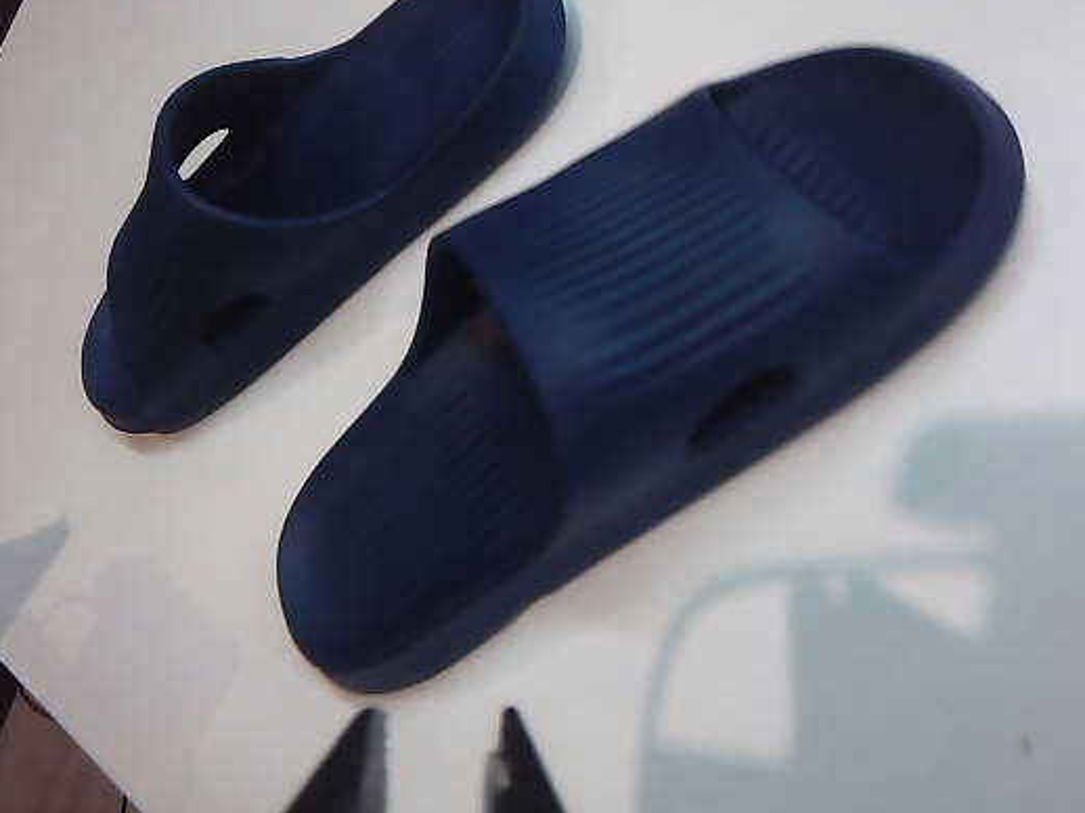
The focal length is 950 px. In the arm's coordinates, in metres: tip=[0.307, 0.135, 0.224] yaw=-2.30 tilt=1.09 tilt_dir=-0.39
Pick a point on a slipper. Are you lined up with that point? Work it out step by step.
Slipper: at (639, 321)
Going straight down, the gripper lands at: (910, 791)
Offset right in the image ≈ -0.035 m
Offset up in the image ≈ 0.110 m
Image right, in the arm's axes = (cos(yaw), sin(yaw)) = (cos(-2.30), sin(-2.30)) = (-0.666, -0.746)
Image up, in the arm's axes = (-sin(yaw), cos(yaw)) = (0.746, -0.666)
Move = offset right × image right + offset up × image up = -0.035 × (-0.666, -0.746) + 0.110 × (0.746, -0.666) = (0.105, -0.047) m
Target = tip + move = (0.307, 0.135) + (0.105, -0.047) = (0.412, 0.088) m
Length of the move = √(0.105² + (-0.047)²) = 0.115 m
Lined up (within 0.02 m)? 0.115 ≥ 0.02, so no
